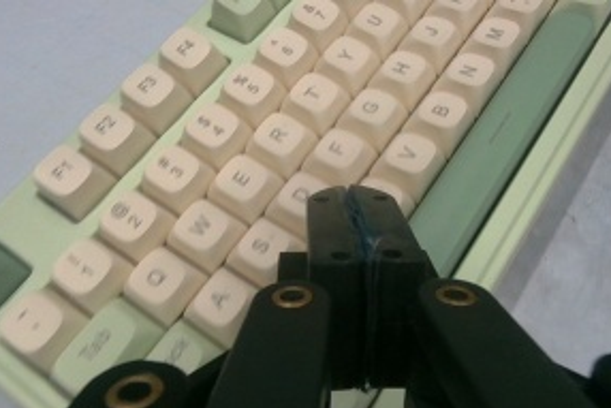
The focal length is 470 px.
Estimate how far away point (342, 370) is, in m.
0.09
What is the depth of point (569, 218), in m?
0.15
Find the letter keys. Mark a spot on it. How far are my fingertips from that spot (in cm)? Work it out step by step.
Where the fingertips would meet: at (343, 236), depth ≈ 10.8 cm
Letter keys: at (283, 146), depth ≈ 14.2 cm
Forward = object depth − fingertip depth = 14.2 − 10.8 = 3.4 cm
Right of the fingertips ≈ -1.7 cm
Down from the fingertips ≈ -2.9 cm
Total distance = √(forward² + right² + down²) = √(3.4² + (-1.7)² + (-2.9)²) = 4.8 cm
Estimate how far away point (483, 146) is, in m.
0.14
